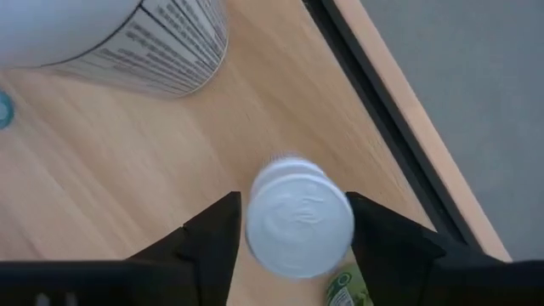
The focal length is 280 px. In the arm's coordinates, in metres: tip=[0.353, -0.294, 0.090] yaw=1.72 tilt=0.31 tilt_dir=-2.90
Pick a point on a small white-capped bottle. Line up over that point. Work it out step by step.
Small white-capped bottle: at (297, 225)
Where the gripper would land: (295, 202)
Gap right in the picture ~ 0.000 m
Gap up in the picture ~ -0.003 m
Picture right, in the arm's axes = (cos(yaw), sin(yaw)) = (cos(1.72), sin(1.72)) = (-0.149, 0.989)
Picture up, in the arm's axes = (-sin(yaw), cos(yaw)) = (-0.989, -0.149)
Move = gap right * picture right + gap up * picture up = 0.000 * (-0.149, 0.989) + (-0.003) * (-0.989, -0.149) = (0.003, 0.000) m
Target = tip + move = (0.353, -0.294) + (0.003, 0.000) = (0.356, -0.294) m
Length of the move = sqrt(0.003**2 + 0.000**2) = 0.003 m
Already lined up (within 0.02 m)? 0.003 < 0.02, so yes
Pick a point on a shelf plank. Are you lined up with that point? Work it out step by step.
Shelf plank: at (127, 170)
Where the gripper would land: (295, 202)
Gap right in the picture ~ -0.090 m
Gap up in the picture ~ 0.008 m
Picture right, in the arm's axes = (cos(yaw), sin(yaw)) = (cos(1.72), sin(1.72)) = (-0.149, 0.989)
Picture up, in the arm's axes = (-sin(yaw), cos(yaw)) = (-0.989, -0.149)
Move = gap right * picture right + gap up * picture up = -0.090 * (-0.149, 0.989) + 0.008 * (-0.989, -0.149) = (0.005, -0.090) m
Target = tip + move = (0.353, -0.294) + (0.005, -0.090) = (0.358, -0.384) m
Length of the move = sqrt(0.005**2 + (-0.090)**2) = 0.090 m
Lined up (within 0.02 m)? 0.090 >= 0.02, so no
